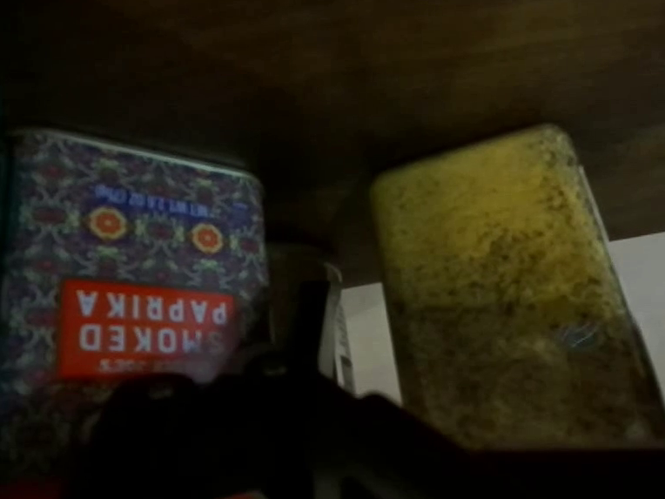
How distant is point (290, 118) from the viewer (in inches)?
6.02

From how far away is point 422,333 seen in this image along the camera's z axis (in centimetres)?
15.3

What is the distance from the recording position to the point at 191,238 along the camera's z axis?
15.8 centimetres

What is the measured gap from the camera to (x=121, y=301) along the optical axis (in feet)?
0.47

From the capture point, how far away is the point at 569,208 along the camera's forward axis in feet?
0.48

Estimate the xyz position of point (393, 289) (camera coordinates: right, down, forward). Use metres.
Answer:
(0.016, 0.010, 0.161)

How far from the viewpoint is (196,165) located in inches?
6.52

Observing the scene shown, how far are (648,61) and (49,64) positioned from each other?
5.23 inches

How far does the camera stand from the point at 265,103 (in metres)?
0.15

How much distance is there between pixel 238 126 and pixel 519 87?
0.224ft

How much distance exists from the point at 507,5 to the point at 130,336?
105mm

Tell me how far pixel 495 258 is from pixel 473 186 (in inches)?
0.80

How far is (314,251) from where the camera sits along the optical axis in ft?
0.71

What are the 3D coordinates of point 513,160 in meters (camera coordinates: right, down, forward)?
(0.046, -0.022, 0.157)

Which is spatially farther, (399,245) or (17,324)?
(399,245)

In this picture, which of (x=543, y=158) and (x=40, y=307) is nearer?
(x=40, y=307)

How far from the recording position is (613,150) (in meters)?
0.18

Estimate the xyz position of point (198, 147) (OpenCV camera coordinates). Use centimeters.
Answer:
(-3.3, -2.5, 16.0)

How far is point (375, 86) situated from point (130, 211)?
0.06m

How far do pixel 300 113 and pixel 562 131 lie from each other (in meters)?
0.07
